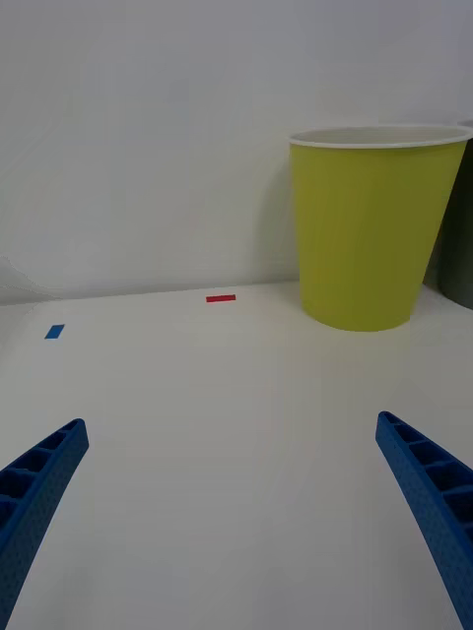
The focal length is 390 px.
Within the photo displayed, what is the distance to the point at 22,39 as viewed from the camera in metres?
0.465

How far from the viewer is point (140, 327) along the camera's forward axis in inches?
21.73

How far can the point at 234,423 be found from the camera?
37.7cm

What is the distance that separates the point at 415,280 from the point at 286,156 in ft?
0.808

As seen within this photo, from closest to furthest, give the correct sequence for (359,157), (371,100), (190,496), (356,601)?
(356,601) < (190,496) < (359,157) < (371,100)

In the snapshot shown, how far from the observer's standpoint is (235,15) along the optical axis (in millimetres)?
464

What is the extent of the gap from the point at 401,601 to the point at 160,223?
1.700ft

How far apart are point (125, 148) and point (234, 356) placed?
0.324 meters

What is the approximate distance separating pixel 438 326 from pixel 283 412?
26.4 centimetres

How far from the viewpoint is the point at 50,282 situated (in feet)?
2.042

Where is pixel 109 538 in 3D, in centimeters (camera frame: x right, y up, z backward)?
(-9.3, -16.5, -28.5)

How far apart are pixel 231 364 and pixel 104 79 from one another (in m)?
0.395

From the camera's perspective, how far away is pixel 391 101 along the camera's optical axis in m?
0.519

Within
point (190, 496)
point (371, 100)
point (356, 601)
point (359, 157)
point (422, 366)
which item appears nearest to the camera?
point (356, 601)

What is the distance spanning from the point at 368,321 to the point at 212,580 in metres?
0.347

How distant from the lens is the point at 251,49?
48.1 cm

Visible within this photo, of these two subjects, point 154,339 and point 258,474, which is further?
point 154,339

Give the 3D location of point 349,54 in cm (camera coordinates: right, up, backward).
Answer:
(14.6, 33.5, -48.9)

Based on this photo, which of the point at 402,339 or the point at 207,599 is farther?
the point at 402,339

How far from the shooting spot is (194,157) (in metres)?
0.541

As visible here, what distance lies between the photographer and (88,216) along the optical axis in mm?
574

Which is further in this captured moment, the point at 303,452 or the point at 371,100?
the point at 371,100

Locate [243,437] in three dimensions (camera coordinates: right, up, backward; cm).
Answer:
(0.8, -11.2, -36.1)
